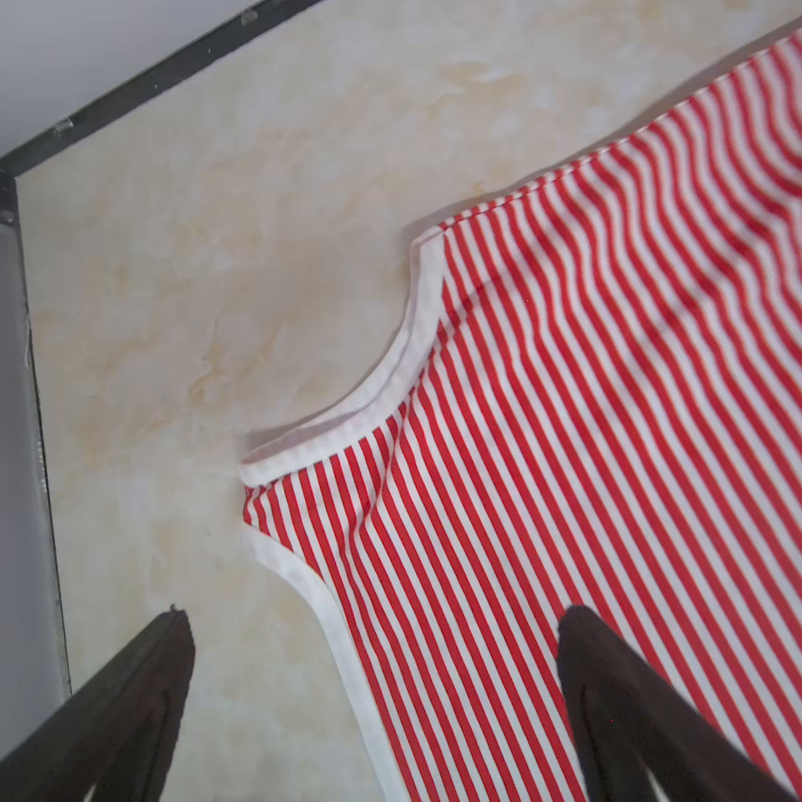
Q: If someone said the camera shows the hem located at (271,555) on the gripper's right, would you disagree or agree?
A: Disagree.
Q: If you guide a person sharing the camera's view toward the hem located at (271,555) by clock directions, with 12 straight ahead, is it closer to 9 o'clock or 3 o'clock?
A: 9 o'clock.
